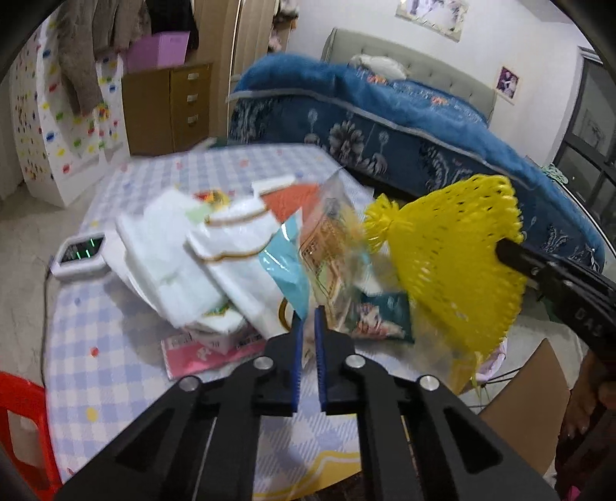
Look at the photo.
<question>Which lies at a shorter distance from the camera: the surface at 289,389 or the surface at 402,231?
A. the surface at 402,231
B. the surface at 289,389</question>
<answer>B. the surface at 289,389</answer>
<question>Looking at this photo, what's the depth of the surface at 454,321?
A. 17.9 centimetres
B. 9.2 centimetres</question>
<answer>A. 17.9 centimetres</answer>
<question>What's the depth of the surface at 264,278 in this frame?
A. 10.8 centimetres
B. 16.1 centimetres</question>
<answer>B. 16.1 centimetres</answer>
